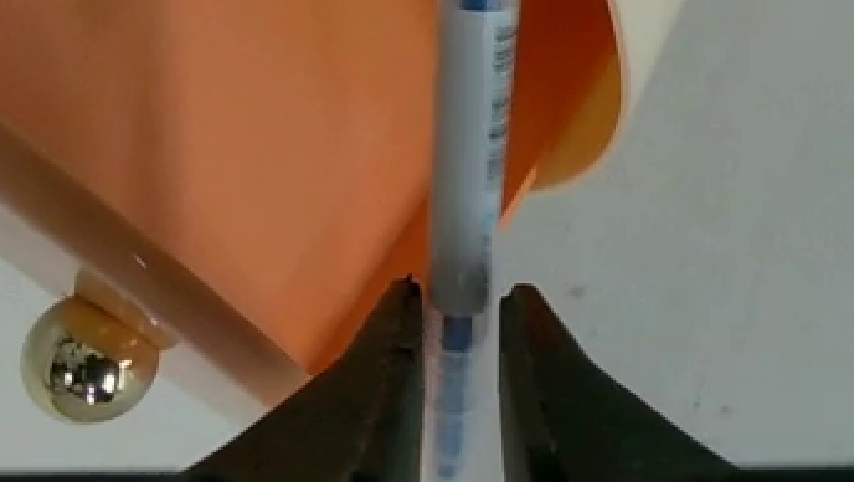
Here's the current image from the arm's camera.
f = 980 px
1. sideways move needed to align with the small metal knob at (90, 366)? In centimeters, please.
Something like 6.3 centimetres left.
